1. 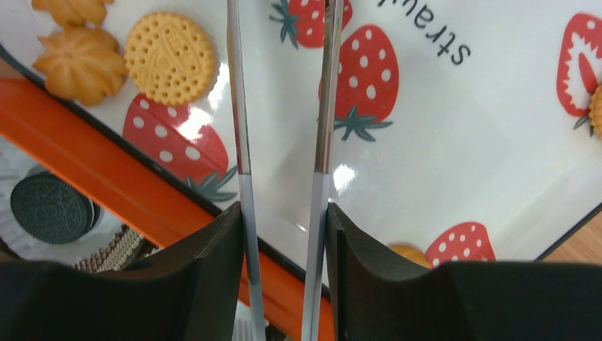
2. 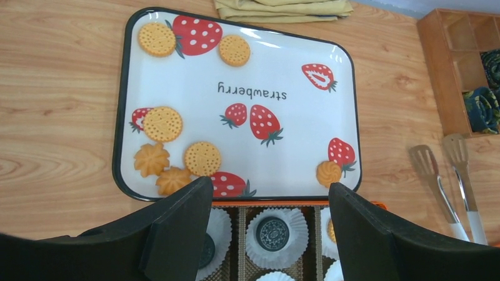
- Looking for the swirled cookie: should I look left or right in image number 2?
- Right
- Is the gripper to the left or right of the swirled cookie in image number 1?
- Right
